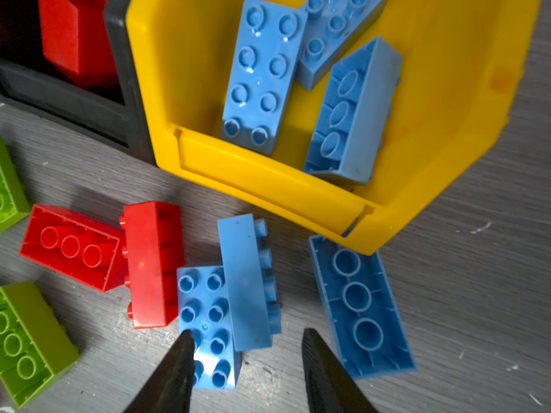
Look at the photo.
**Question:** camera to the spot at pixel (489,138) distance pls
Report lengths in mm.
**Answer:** ~72 millimetres

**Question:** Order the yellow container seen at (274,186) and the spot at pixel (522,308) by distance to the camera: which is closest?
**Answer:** the yellow container seen at (274,186)

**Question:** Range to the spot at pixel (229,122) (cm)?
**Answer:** ~12.3 centimetres

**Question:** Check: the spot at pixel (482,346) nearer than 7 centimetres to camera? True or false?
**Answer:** false

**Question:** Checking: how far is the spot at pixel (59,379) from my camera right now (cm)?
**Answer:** ~14.5 centimetres

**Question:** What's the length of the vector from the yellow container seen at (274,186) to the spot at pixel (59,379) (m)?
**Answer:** ~0.198 metres

